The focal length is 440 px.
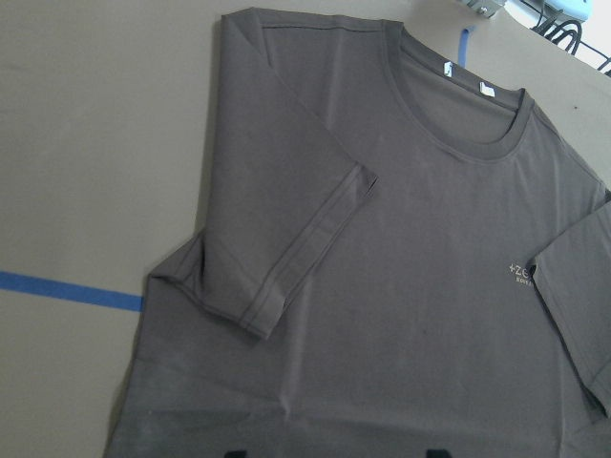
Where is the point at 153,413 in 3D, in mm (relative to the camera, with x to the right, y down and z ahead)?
(-93, 111, 270)

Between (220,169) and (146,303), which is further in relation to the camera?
(220,169)

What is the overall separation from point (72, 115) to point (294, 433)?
25.8cm

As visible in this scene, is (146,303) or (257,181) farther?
(257,181)

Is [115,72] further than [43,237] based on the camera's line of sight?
Yes

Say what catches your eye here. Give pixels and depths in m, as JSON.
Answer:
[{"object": "white neck labels", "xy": [487, 91], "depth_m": 0.470}, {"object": "pale chest lettering", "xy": [520, 270], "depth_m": 0.440}]

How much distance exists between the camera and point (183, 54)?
33.0 centimetres

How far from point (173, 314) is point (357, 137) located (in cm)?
21.1

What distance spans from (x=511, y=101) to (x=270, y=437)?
1.374 feet

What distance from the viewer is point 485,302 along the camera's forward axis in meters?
0.410

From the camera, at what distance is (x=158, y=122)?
1.018ft

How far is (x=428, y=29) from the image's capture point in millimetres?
453

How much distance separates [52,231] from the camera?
10.55 inches

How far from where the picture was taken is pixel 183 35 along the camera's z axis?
0.333 metres

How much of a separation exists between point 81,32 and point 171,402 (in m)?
0.252

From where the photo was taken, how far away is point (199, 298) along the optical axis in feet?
0.967

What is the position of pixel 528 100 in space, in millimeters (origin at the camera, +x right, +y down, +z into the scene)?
(248, -146, 495)

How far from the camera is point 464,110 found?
0.453 meters
